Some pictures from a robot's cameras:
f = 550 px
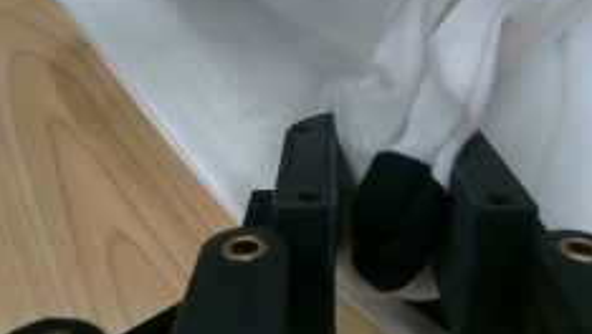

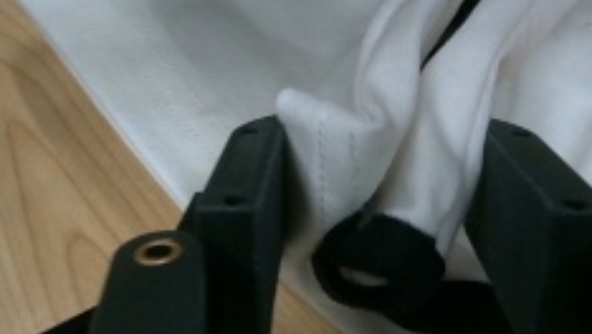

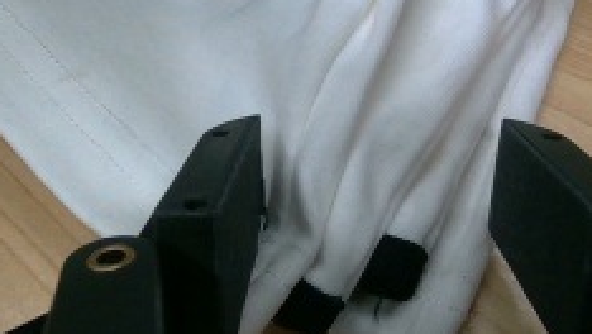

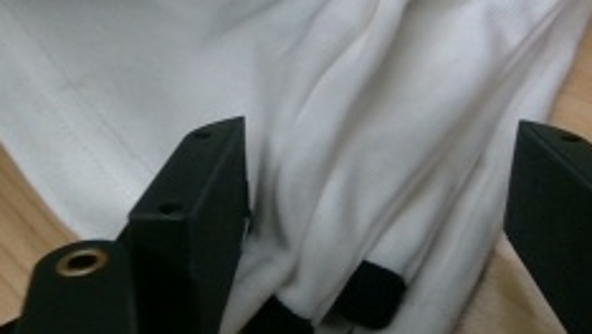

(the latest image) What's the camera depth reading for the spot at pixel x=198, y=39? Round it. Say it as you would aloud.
Fifteen centimetres.
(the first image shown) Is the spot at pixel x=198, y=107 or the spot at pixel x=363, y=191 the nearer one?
The spot at pixel x=363, y=191.
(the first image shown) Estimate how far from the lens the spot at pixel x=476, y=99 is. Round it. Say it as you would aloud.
Nine centimetres.
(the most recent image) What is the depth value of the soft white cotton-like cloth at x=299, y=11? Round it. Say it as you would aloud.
Fourteen centimetres.
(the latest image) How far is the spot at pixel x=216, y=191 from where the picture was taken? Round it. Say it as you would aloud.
Eight centimetres.
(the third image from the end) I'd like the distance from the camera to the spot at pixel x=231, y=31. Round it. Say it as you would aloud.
Eighteen centimetres.
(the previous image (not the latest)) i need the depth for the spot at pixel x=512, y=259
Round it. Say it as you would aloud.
Nine centimetres.
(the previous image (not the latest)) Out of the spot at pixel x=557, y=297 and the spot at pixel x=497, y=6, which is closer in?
The spot at pixel x=557, y=297.
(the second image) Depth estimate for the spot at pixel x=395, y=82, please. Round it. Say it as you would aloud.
Ten centimetres.
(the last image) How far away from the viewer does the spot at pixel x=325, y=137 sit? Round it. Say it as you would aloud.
Ten centimetres.
